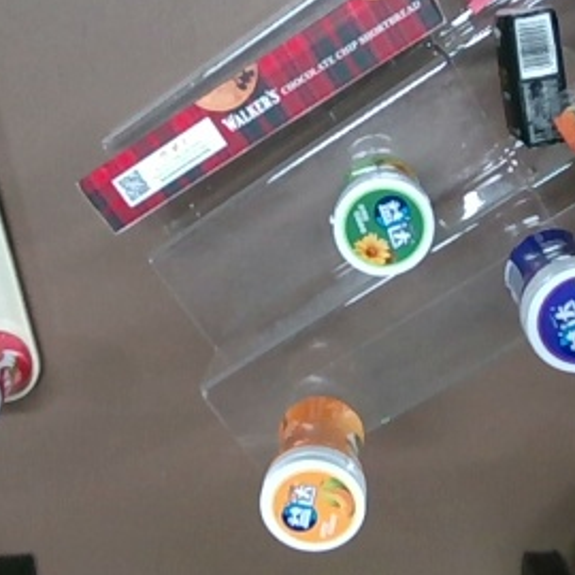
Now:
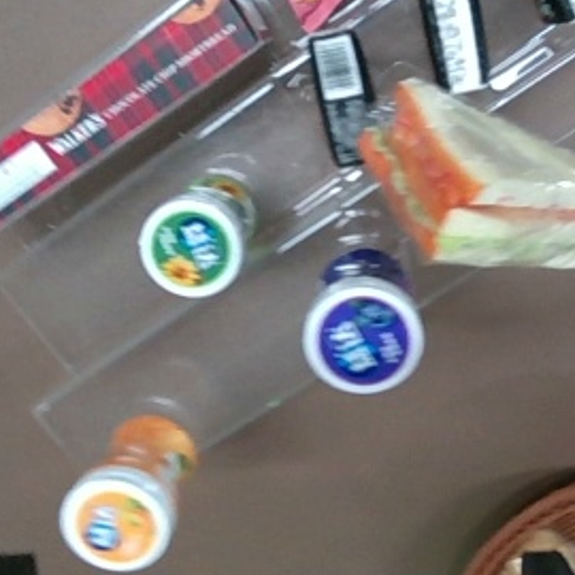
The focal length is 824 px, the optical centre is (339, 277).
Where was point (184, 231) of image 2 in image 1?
[380, 209]
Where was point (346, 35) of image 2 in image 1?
[546, 13]
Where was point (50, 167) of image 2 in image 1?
[220, 143]
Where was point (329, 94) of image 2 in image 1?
[525, 73]
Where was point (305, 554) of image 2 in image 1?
[425, 539]
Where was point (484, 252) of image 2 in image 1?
out of view
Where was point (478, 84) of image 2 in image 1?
out of view
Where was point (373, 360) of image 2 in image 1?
out of view
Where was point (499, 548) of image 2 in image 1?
out of view
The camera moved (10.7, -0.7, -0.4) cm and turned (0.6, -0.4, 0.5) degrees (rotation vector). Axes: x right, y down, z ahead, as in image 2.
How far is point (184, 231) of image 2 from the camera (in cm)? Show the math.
In image 1: (380, 209)
Lens distortion: small
With the camera's turn undone = (380, 209) rotated by (-0.6, 0.4, -0.5) degrees = (385, 217)
Shift in x = 385 - 184 = 201 px
Pixels from centre = 385 - 339 = 46 px
Depth = (focal length * move right - pixels from centre * move ahead) / shift = (824 * 10.7 - 46 * (-0.4)) / 201 = (8816.8 - (-18.4)) / 201 = 8835.2 / 201 = 44.0 cm
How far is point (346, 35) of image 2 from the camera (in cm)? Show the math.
In image 1: (546, 13)
Lens distortion: small
With the camera's turn undone = (546, 13) rotated by (-0.6, 0.4, -0.5) degrees = (549, 20)
Shift in x = 549 - 346 = 203 px
Pixels from centre = 549 - 339 = 210 px
Depth = (focal length * move right - pixels from centre * move ahead) / shift = (824 * 10.7 - 210 * (-0.4)) / 203 = (8816.8 - (-84)) / 203 = 8900.8 / 203 = 43.8 cm
